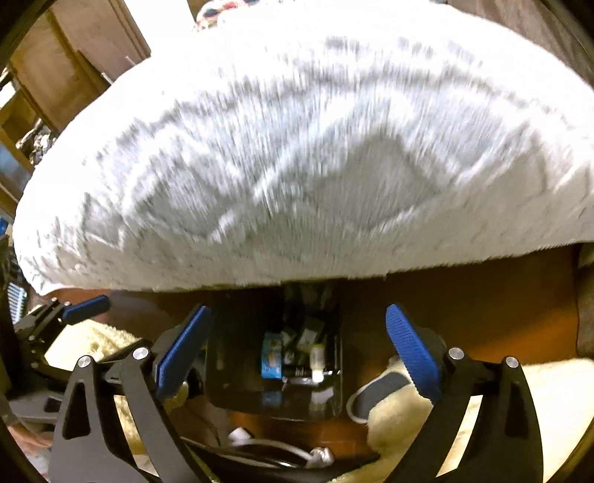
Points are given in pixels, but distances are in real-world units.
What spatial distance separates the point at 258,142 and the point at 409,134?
2.47 inches

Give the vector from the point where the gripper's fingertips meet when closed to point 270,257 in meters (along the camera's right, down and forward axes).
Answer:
(-0.018, -0.028, 0.018)

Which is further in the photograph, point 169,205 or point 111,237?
point 111,237

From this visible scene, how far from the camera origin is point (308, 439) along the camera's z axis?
361mm

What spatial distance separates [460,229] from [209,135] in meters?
0.15

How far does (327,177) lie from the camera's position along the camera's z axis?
9.4 cm

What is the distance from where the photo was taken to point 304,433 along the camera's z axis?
37.1cm

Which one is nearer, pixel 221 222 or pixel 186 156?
pixel 186 156

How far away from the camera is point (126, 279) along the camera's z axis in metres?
0.20

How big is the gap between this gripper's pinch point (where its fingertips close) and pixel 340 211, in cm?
6.0

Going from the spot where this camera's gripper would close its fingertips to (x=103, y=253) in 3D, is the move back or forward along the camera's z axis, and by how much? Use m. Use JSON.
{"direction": "forward", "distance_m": 0.027}

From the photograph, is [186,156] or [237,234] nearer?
[186,156]

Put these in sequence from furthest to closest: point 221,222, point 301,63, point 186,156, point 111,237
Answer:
point 111,237
point 221,222
point 186,156
point 301,63

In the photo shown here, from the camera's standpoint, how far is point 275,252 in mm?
142

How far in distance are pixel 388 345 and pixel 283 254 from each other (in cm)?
37.7

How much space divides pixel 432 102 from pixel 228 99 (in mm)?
87

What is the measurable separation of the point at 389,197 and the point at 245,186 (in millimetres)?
67

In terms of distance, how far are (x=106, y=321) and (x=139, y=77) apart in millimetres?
892

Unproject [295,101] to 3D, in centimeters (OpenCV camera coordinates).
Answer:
(0.0, -5.8, 8.0)

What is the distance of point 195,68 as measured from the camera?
8.3 centimetres

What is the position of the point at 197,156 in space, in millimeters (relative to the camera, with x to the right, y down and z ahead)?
(-46, -41, 94)

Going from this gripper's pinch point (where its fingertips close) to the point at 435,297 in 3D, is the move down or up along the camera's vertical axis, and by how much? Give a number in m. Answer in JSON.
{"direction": "down", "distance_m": 0.078}

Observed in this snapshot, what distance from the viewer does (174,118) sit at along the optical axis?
88 millimetres

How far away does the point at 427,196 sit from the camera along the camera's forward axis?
0.09 m

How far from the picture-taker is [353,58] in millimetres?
70

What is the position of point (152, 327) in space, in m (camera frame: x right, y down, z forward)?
(-0.435, 0.250, 0.557)

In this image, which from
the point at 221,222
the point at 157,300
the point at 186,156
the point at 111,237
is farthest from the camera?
the point at 157,300
